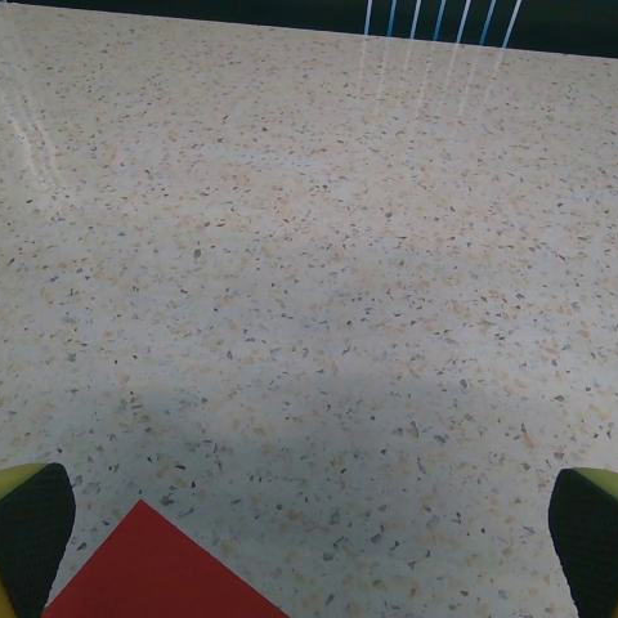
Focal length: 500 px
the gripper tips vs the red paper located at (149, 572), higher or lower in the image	higher
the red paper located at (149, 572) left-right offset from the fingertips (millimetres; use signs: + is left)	47
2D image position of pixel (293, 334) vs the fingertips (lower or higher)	higher
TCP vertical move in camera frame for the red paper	down
